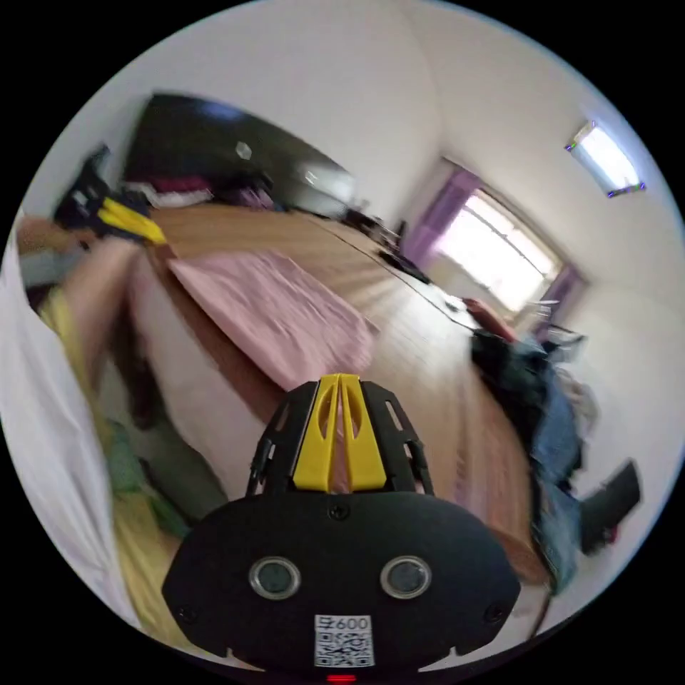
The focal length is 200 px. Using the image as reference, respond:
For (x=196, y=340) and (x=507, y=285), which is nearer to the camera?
(x=196, y=340)

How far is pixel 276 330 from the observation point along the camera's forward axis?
15.12 inches

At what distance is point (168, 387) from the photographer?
23.3 cm

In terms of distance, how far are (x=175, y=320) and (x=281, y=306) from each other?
0.228m

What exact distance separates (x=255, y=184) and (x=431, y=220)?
15.434ft

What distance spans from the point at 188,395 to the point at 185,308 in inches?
7.44

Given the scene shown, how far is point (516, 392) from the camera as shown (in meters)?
0.604

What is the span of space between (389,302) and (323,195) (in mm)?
2186

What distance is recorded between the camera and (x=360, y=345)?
0.485 metres

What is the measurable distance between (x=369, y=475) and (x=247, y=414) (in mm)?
253

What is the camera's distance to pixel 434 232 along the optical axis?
13.790 feet

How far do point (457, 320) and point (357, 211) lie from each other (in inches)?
100.08

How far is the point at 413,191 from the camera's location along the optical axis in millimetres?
3893

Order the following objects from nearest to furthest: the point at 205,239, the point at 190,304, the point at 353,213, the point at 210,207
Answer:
the point at 190,304 < the point at 205,239 < the point at 210,207 < the point at 353,213

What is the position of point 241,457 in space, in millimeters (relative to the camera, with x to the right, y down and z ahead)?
(-127, 139, 224)

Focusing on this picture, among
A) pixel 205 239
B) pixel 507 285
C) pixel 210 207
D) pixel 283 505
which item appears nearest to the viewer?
pixel 283 505

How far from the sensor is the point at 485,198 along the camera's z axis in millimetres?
3310

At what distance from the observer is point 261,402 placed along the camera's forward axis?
11.25 inches

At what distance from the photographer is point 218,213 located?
0.767 m

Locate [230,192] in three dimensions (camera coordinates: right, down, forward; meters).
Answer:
(-0.688, -0.998, 0.934)

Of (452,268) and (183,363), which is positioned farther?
(452,268)

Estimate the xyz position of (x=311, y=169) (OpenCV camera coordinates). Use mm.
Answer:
(-298, -1976, 1675)

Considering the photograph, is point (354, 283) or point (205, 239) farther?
point (354, 283)
